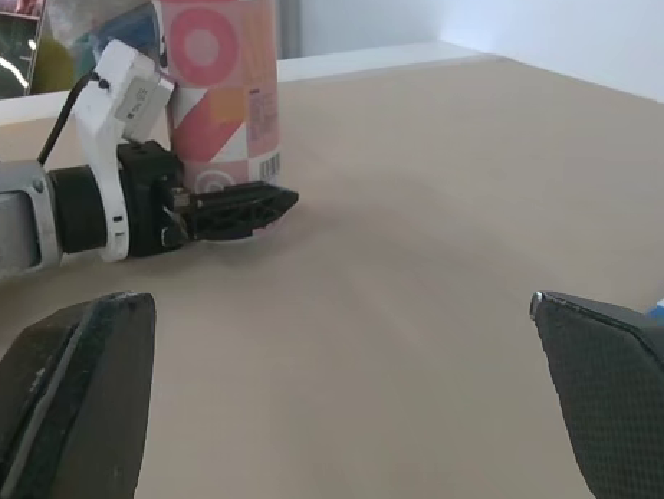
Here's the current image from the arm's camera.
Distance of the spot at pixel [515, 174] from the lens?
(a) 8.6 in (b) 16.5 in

(b) 16.5 in

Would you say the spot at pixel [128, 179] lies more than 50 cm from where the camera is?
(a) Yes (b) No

(b) No

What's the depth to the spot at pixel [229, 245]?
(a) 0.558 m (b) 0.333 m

(b) 0.333 m

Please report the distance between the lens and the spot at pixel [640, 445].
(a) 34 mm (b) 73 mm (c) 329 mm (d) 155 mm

(b) 73 mm

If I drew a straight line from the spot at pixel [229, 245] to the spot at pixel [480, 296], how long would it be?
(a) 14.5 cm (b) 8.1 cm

(a) 14.5 cm

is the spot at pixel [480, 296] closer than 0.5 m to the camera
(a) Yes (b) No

(a) Yes

